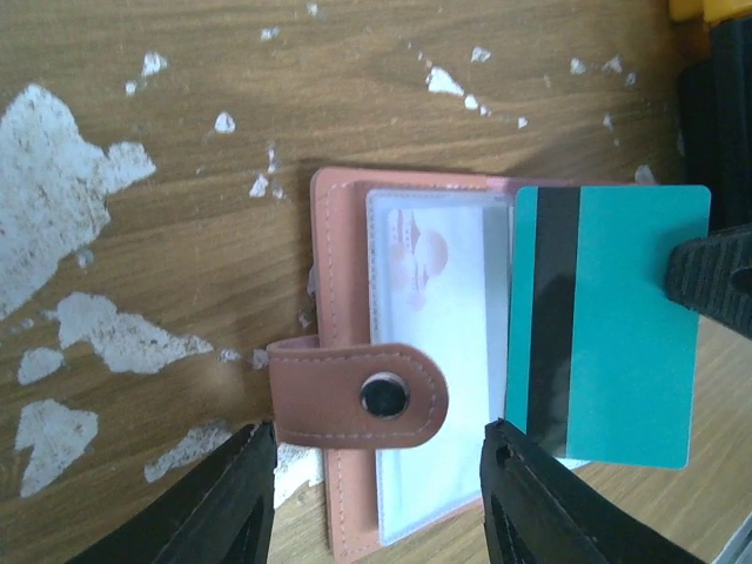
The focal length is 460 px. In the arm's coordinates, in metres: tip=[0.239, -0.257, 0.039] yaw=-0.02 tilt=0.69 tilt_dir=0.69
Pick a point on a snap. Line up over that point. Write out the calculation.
Snap: pixel (385, 397)
Where the gripper would land: (377, 452)
Gap right in the image: about 0.001 m
Gap up in the image: about 0.011 m
Image right, in the arm's axes = (cos(yaw), sin(yaw)) = (cos(-0.02), sin(-0.02)) = (1.000, -0.020)
Image up, in the arm's axes = (-sin(yaw), cos(yaw)) = (0.020, 1.000)
Move = gap right * image right + gap up * image up = 0.001 * (1.000, -0.020) + 0.011 * (0.020, 1.000) = (0.001, 0.011) m
Target = tip + move = (0.239, -0.257) + (0.001, 0.011) = (0.240, -0.246) m
Distance to move = sqrt(0.001^2 + 0.011^2) = 0.011 m
Lined up already (within 0.02 m)? 0.011 < 0.02, so yes
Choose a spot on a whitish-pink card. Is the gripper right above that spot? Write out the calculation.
Whitish-pink card: pixel (429, 270)
Where the gripper would land: (377, 452)
Gap right in the image: about 0.027 m
Gap up in the image: about 0.038 m
Image right, in the arm's axes = (cos(yaw), sin(yaw)) = (cos(-0.02), sin(-0.02)) = (1.000, -0.020)
Image up, in the arm's axes = (-sin(yaw), cos(yaw)) = (0.020, 1.000)
Move = gap right * image right + gap up * image up = 0.027 * (1.000, -0.020) + 0.038 * (0.020, 1.000) = (0.028, 0.037) m
Target = tip + move = (0.239, -0.257) + (0.028, 0.037) = (0.267, -0.220) m
Distance to move = sqrt(0.028^2 + 0.037^2) = 0.046 m
Lined up (within 0.02 m)? 0.046 >= 0.02, so no
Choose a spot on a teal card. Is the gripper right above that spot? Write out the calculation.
Teal card: pixel (623, 329)
Where the gripper would land: (377, 452)
Gap right in the image: about 0.087 m
Gap up in the image: about 0.019 m
Image right, in the arm's axes = (cos(yaw), sin(yaw)) = (cos(-0.02), sin(-0.02)) = (1.000, -0.020)
Image up, in the arm's axes = (-sin(yaw), cos(yaw)) = (0.020, 1.000)
Move = gap right * image right + gap up * image up = 0.087 * (1.000, -0.020) + 0.019 * (0.020, 1.000) = (0.087, 0.017) m
Target = tip + move = (0.239, -0.257) + (0.087, 0.017) = (0.326, -0.240) m
Distance to move = sqrt(0.087^2 + 0.017^2) = 0.089 m
Lined up (within 0.02 m)? 0.089 >= 0.02, so no
